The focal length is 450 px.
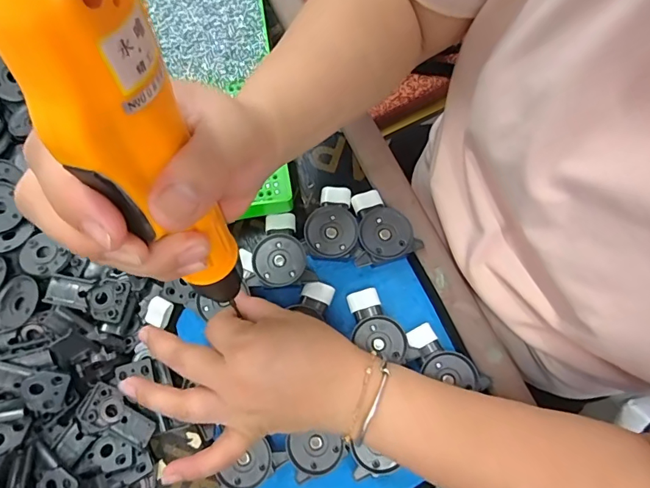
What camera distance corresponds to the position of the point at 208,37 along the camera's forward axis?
41.3cm

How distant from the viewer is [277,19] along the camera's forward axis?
0.435 meters

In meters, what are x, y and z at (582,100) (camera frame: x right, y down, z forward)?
(0.134, -0.075, 0.234)

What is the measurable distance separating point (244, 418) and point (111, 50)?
221mm

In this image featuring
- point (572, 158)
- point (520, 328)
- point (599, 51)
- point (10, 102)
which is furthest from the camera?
point (10, 102)

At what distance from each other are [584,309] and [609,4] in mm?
166

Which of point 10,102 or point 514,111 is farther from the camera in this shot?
point 10,102

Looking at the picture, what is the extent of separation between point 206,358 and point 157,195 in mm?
154

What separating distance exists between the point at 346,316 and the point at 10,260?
0.286 m

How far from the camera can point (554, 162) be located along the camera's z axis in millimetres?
255

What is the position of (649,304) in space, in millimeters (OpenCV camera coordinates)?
(172, 32, 237)

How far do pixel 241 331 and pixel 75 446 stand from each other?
19.8cm

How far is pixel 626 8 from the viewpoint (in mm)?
204

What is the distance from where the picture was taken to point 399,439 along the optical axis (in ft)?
0.856

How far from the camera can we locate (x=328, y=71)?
261 millimetres

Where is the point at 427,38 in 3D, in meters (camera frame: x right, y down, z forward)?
(0.074, -0.150, 0.326)

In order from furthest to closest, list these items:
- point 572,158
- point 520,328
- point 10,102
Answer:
point 10,102, point 520,328, point 572,158

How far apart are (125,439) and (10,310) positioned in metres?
0.138

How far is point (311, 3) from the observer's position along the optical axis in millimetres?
300

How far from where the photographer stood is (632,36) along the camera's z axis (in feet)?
0.680

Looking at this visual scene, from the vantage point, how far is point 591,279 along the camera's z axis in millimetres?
263

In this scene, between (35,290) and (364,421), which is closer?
(364,421)

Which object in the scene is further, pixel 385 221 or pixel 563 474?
pixel 385 221
